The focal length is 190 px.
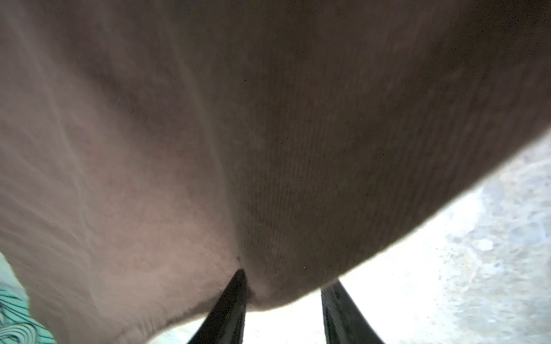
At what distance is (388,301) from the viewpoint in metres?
0.113

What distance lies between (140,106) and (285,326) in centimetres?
18.5

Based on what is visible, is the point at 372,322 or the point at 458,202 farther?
the point at 372,322

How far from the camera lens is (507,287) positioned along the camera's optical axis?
8.6 cm

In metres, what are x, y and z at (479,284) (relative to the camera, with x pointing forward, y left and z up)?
(0.089, -0.091, -0.050)

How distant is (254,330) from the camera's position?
0.628 ft

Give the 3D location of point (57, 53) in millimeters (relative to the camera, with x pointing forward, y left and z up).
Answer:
(79, 92, 44)

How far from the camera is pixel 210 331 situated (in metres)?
0.059

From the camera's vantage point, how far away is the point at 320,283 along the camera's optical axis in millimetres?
87

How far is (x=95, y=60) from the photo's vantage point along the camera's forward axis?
7.8 centimetres

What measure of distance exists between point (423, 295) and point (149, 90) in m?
0.163

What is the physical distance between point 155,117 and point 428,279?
0.489 feet

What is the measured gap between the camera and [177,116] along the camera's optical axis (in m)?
0.085

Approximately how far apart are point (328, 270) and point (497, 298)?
8.3cm

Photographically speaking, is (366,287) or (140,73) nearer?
(140,73)

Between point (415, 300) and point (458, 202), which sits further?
point (415, 300)

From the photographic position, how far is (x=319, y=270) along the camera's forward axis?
86mm

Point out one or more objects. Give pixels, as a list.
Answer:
- trousers (269, 119)
